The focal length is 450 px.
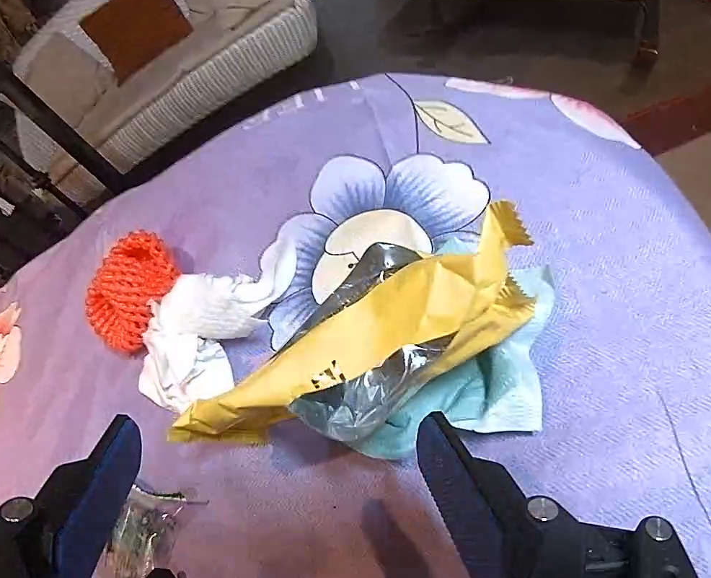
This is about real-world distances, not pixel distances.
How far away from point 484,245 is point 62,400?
12.99 inches

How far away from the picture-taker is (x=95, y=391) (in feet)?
0.908

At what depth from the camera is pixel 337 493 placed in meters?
0.184

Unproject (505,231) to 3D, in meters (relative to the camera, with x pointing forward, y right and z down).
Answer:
(0.122, 0.043, -0.016)

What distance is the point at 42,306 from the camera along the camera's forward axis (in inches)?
14.19

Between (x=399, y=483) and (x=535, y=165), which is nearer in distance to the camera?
(x=399, y=483)

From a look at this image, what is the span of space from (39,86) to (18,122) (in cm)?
16.7

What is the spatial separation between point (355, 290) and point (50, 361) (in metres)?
0.317

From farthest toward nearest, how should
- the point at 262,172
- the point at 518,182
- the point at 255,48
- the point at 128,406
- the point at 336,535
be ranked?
the point at 255,48 → the point at 262,172 → the point at 128,406 → the point at 518,182 → the point at 336,535

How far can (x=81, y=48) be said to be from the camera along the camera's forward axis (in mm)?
1296

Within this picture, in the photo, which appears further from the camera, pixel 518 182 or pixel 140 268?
pixel 140 268

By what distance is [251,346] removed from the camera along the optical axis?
238 mm

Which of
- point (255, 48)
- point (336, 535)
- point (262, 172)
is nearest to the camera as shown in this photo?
point (336, 535)

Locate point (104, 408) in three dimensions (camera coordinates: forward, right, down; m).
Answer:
(0.264, -0.172, 0.083)

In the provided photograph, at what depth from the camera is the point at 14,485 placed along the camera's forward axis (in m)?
0.260

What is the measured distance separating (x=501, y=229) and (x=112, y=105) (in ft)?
5.060

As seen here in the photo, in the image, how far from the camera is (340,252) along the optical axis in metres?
0.237

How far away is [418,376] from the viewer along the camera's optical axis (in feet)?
0.445

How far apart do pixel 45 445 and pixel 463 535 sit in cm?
33.2

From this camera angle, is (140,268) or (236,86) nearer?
(140,268)

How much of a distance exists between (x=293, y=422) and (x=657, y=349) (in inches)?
6.72

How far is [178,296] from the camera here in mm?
212

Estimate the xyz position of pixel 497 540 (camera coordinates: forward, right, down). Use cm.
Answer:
(7.1, 2.9, 4.6)
